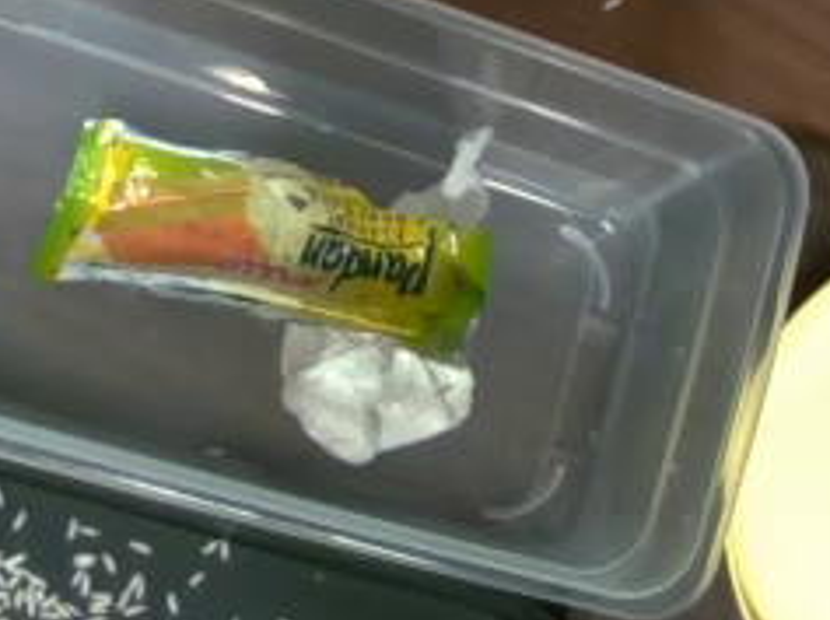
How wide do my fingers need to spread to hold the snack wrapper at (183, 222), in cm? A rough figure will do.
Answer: 4 centimetres.
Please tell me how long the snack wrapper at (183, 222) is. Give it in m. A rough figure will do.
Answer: 0.13 metres.
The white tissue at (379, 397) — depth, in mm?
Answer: 343 millimetres.
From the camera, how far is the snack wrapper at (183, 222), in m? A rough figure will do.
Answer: 0.34 metres.
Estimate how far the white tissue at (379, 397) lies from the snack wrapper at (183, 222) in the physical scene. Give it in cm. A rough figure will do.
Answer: 8 centimetres.
